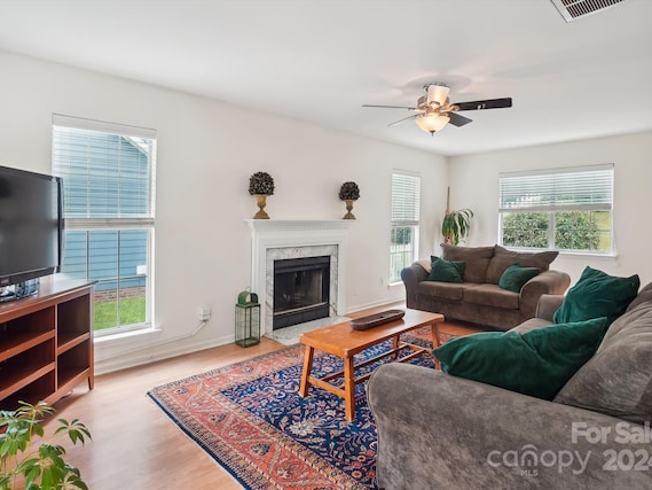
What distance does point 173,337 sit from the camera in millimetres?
3614

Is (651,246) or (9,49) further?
(651,246)

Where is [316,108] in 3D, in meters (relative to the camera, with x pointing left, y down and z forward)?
(0.10, -1.42, 4.07)

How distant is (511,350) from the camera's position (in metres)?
1.47

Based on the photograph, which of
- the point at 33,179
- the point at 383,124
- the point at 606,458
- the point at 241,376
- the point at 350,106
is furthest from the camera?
the point at 383,124

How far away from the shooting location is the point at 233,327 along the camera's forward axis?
4.04 metres

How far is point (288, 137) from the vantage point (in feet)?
14.6

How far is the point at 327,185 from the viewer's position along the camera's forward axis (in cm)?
496

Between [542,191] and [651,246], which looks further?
[542,191]

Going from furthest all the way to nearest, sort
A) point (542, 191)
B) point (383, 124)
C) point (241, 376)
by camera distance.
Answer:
1. point (542, 191)
2. point (383, 124)
3. point (241, 376)

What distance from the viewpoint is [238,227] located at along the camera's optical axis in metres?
4.07

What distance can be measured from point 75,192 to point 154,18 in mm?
1530

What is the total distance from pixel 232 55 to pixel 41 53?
52.6 inches

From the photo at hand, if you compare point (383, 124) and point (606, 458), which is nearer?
point (606, 458)

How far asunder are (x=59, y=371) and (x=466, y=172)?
6.29 meters

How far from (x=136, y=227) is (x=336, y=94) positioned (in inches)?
84.2

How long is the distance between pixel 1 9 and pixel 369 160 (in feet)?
13.5

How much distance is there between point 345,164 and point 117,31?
316 centimetres

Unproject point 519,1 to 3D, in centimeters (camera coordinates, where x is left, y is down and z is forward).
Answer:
(-103, -130, 210)

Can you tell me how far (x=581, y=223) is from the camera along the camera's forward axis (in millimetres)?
5606

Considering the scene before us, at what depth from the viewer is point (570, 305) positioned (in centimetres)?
263

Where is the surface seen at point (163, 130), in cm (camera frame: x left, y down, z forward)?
(144, -102, 346)

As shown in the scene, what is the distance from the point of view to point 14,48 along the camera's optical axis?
2.67 metres
